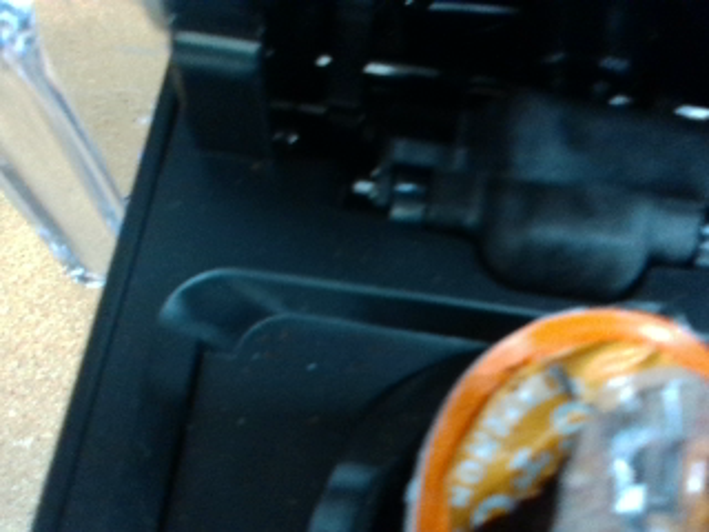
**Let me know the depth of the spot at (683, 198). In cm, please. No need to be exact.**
It's 7 centimeters away.

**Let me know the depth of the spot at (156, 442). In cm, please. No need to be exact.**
It's 8 centimeters away.

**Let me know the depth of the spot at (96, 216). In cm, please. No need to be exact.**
It's 17 centimeters away.

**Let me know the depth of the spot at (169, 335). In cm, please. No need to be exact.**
It's 9 centimeters away.

